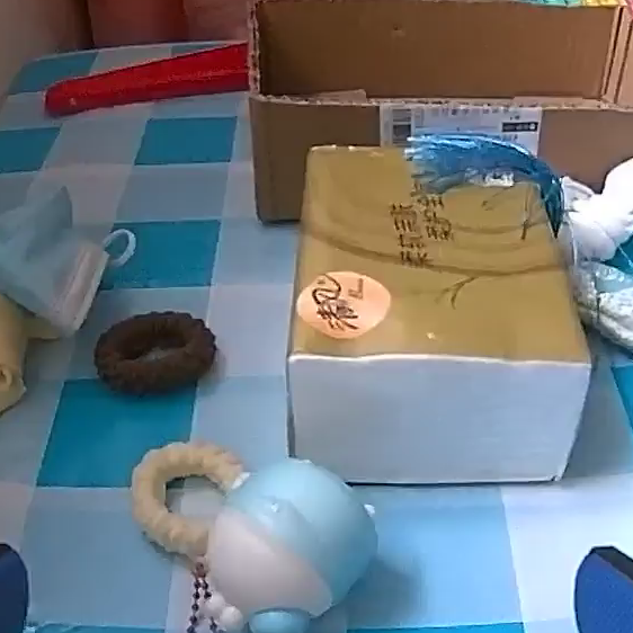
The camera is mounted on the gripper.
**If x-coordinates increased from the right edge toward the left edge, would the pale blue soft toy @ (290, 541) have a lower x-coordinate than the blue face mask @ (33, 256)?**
yes

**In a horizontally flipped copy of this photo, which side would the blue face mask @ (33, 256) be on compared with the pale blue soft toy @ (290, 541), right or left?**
right

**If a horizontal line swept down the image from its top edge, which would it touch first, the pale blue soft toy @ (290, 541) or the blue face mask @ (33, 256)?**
the blue face mask

